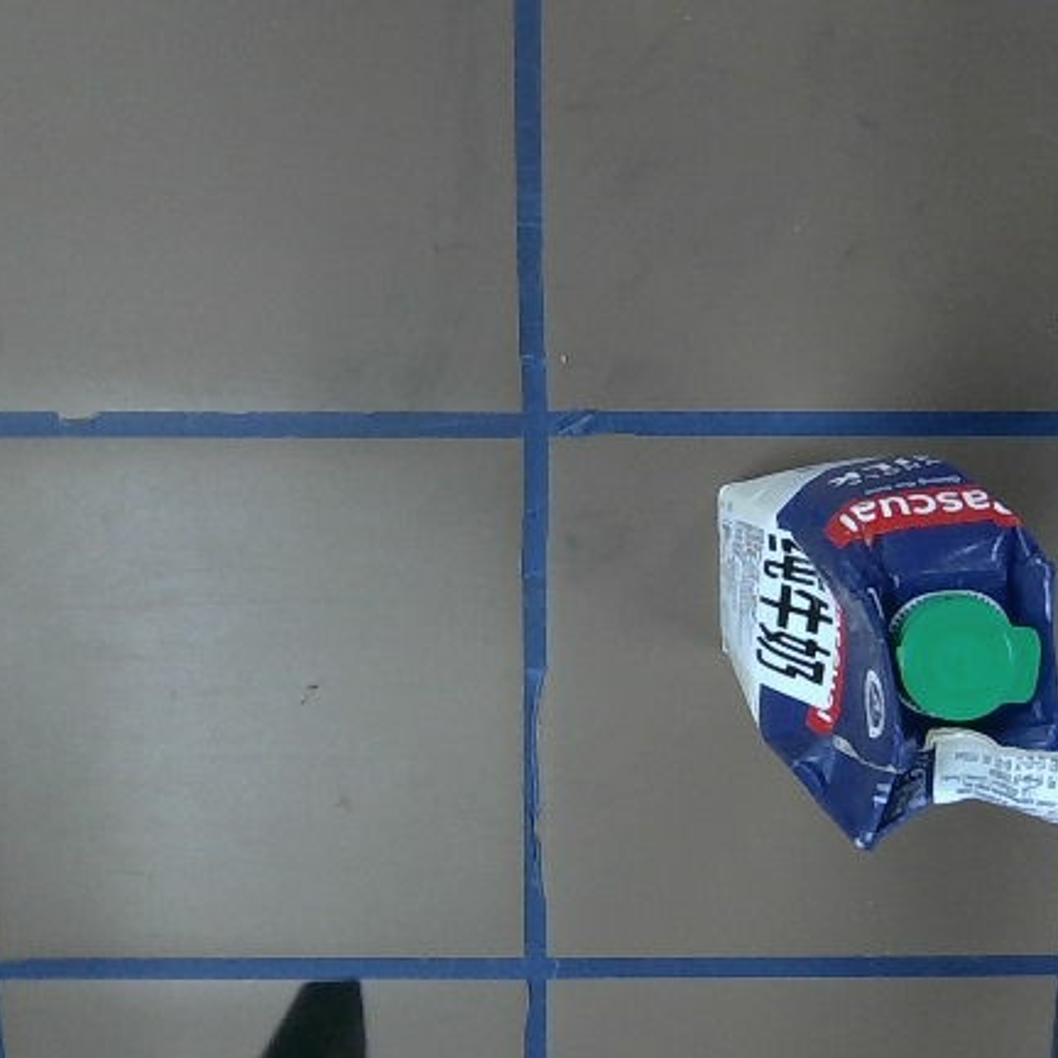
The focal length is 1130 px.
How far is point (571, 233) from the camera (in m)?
0.441
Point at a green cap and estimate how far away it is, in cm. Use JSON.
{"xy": [966, 662], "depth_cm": 28.2}
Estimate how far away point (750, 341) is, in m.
0.450
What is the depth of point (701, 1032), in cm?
51.2
